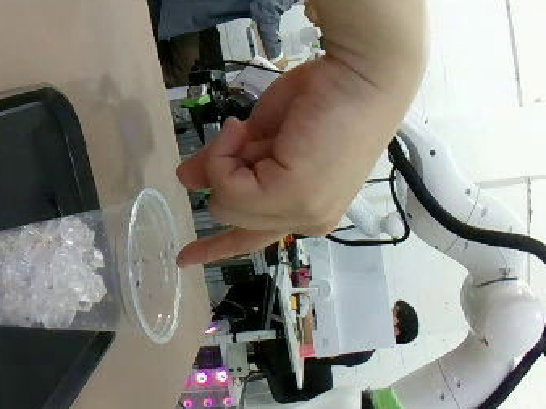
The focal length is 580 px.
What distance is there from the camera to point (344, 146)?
0.276 meters

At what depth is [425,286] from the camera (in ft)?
14.094

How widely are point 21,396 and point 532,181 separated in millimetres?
4197

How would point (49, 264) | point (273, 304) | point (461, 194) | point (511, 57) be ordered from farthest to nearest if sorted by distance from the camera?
point (511, 57) > point (273, 304) > point (461, 194) > point (49, 264)

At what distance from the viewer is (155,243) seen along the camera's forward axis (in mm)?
377

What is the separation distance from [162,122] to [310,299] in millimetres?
1901

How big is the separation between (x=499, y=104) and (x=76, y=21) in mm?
3815

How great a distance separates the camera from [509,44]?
3.786m

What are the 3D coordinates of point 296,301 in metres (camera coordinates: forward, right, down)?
(2.845, 0.120, 0.475)

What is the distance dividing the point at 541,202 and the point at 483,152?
598 millimetres

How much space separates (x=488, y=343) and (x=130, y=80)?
627 millimetres

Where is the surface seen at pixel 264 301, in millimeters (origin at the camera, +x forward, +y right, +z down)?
(2942, -41, 492)

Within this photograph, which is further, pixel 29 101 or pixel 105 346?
pixel 105 346

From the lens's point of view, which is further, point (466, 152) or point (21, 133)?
point (466, 152)

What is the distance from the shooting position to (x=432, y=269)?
13.959 ft

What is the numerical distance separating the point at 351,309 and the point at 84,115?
2.124m

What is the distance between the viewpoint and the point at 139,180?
76.3 centimetres

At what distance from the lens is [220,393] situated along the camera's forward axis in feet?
9.610

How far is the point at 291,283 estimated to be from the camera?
2.785 m

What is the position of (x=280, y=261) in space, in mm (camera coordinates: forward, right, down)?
(2760, 37, 267)

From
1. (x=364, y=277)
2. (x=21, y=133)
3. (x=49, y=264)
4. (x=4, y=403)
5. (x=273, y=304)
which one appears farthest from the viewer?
(x=273, y=304)

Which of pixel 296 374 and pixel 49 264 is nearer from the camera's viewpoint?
pixel 49 264

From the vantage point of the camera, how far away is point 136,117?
0.788m
